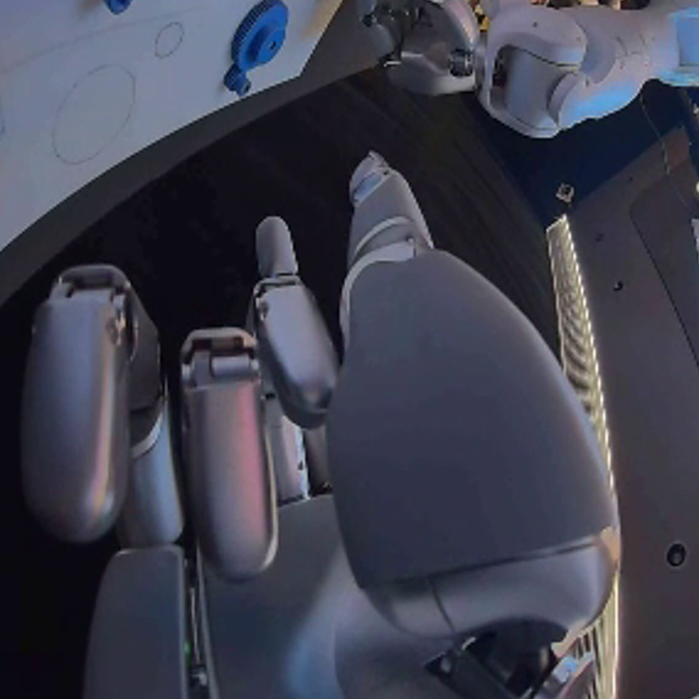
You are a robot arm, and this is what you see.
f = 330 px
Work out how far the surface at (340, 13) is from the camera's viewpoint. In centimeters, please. 33.8cm.
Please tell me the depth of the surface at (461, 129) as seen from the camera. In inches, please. 75.8in.
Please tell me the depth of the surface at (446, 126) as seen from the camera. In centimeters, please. 175.6cm.
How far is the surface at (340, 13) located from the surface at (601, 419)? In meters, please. 1.691m.
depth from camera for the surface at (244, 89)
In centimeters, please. 26.2cm.
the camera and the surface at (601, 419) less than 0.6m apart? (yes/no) No.
